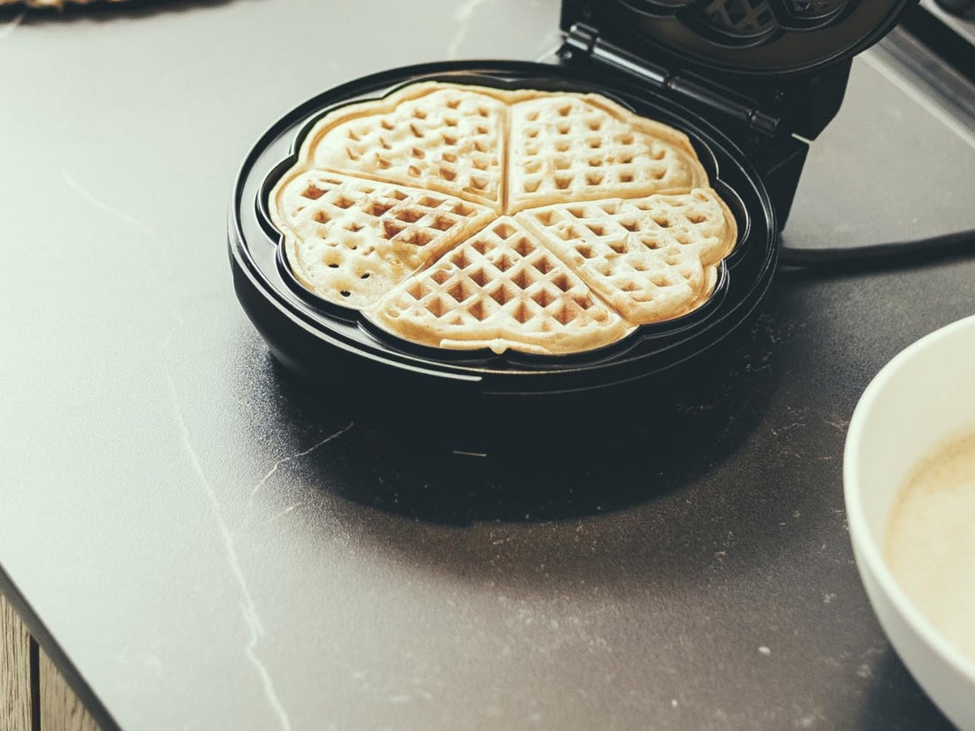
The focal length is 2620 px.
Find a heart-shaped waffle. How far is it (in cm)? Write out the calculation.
Position in the image: (503, 216)
Endpoints: (269, 202), (734, 235)
Size in pixels = sqrt((734 - 269)^2 + (235 - 202)^2) = 466 px
Actual size: about 17.2 cm
Depth = focal length * actual size / size in pixels = 2620 * 17.2 / 466 = 96.7 cm
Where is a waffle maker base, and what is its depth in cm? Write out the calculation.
Position in the image: (490, 377)
Endpoints: (237, 291), (761, 299)
Size in pixels = sqrt((761 - 237)^2 + (299 - 291)^2) = 524 px
Actual size: about 18.3 cm
Depth = focal length * actual size / size in pixels = 2620 * 18.3 / 524 = 91.5 cm
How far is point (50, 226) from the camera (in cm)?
101.8
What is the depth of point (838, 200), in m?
1.075
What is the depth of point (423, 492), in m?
0.924
